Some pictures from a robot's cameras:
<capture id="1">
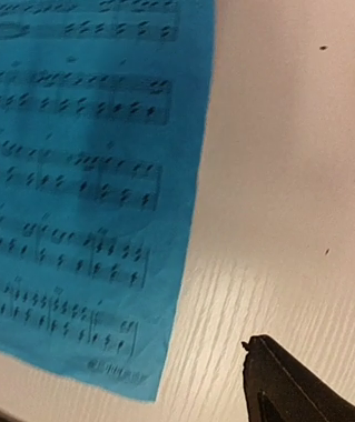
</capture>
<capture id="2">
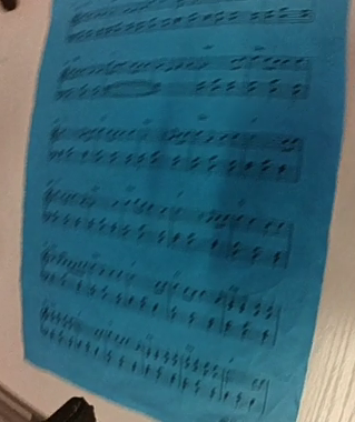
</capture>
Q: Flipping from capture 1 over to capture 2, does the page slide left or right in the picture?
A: right
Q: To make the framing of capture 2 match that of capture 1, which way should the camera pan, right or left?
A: right
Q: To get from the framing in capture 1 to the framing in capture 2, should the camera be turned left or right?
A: left
